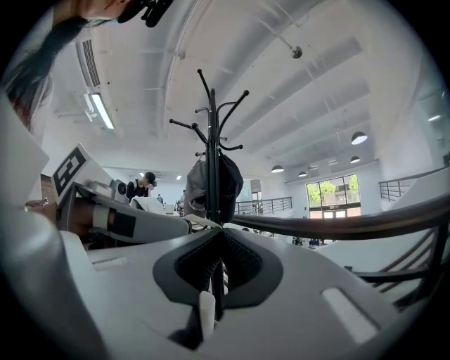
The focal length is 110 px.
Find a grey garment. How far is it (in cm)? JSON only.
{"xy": [195, 186], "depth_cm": 39.4}
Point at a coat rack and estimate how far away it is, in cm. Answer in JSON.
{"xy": [213, 144], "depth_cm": 39.9}
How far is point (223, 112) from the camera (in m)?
2.917
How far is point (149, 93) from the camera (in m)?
1.820
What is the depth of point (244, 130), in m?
3.741
